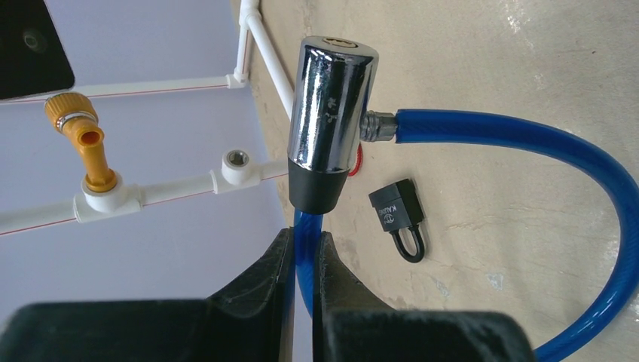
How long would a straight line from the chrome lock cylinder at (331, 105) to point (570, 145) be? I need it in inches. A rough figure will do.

That's roughly 4 inches.

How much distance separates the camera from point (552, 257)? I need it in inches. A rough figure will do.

Around 9 inches.

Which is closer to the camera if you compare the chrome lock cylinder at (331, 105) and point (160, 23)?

The chrome lock cylinder at (331, 105) is closest.

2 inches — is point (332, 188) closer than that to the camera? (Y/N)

N

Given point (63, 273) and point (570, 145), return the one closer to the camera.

Point (570, 145) is closest.

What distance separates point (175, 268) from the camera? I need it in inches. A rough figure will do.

That's 26 inches.

